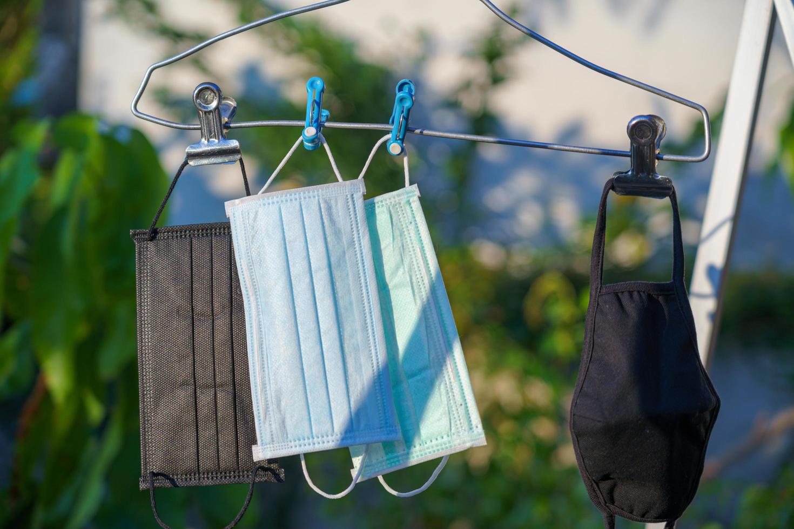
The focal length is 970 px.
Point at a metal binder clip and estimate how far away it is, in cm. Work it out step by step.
Position in the image: (214, 128)
Edge pixels: (212, 82), (214, 162)
Size in pixels = sqrt((214 - 212)^2 + (162 - 82)^2) = 80 px
Actual size: about 5.6 cm
Distance = focal length * actual size / size in pixels = 970 * 5.6 / 80 = 67.9 cm
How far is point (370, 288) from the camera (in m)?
0.680
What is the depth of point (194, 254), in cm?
70.0
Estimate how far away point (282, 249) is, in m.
0.675
